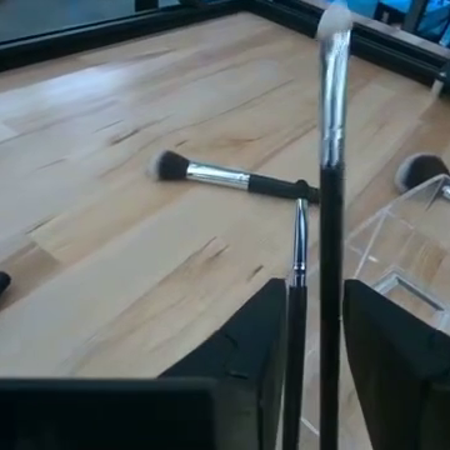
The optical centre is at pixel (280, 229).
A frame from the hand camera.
**Estimate the position of the silver ferrule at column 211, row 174 with respect to the gripper's fingertips: three numbers x, y, z in millimetres, camera axes x right, y down, z forward.**
(-62, -60, 198)

